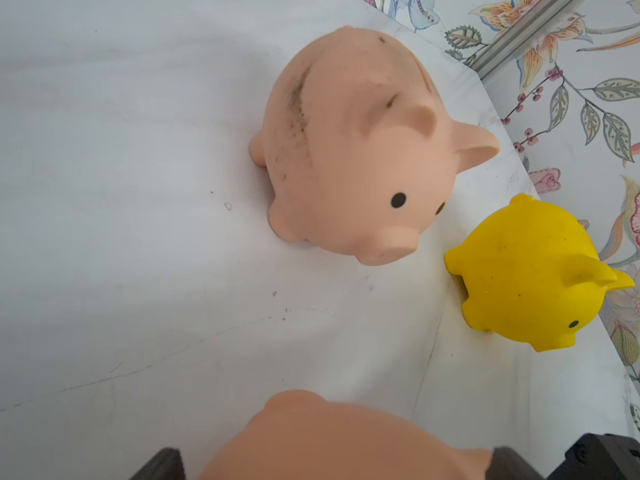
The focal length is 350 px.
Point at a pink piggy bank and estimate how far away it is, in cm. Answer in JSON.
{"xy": [360, 146], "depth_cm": 15.2}
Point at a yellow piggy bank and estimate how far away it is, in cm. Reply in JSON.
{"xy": [536, 275], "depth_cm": 25.9}
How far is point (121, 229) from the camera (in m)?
0.154
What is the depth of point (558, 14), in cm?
63.2
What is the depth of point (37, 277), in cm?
12.8
